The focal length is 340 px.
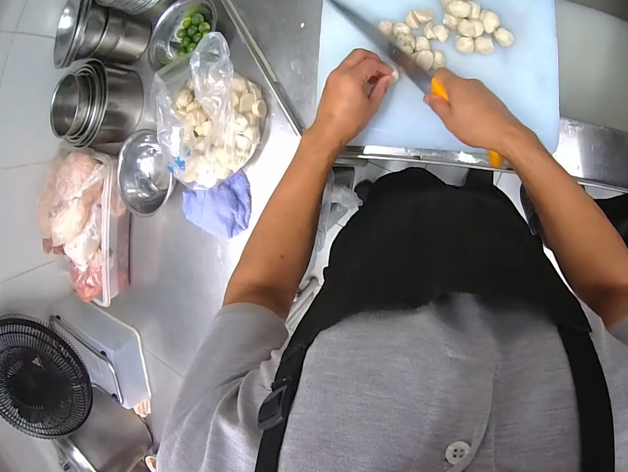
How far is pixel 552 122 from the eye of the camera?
39.9 centimetres

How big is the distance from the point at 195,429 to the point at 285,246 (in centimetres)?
25.3

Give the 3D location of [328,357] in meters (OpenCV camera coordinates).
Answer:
(0.007, 0.068, 0.181)

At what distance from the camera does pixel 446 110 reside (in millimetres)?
363

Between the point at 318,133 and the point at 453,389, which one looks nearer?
the point at 453,389

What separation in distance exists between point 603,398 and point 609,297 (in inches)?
7.43

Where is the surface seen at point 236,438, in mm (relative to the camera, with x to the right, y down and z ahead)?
(-52, 121, 173)

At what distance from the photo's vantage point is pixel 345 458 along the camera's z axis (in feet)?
0.421

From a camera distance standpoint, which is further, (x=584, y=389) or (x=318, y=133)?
(x=318, y=133)

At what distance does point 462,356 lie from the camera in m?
0.166

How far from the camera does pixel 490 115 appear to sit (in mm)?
312

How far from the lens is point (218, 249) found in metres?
0.670

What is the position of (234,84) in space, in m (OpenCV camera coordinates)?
(-0.139, -0.248, 0.507)

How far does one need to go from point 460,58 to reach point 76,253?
0.832m

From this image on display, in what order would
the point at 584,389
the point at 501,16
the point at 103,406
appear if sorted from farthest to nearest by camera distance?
the point at 103,406, the point at 501,16, the point at 584,389

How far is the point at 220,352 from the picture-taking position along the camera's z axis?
278 millimetres

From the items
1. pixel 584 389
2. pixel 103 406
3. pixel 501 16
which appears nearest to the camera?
pixel 584 389

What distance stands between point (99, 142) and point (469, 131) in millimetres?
780

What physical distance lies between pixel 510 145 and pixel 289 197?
268 mm

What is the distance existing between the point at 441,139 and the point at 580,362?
39.4 centimetres

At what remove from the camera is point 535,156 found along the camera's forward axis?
29.1 cm

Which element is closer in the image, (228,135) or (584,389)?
(584,389)

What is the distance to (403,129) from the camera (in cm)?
47.7
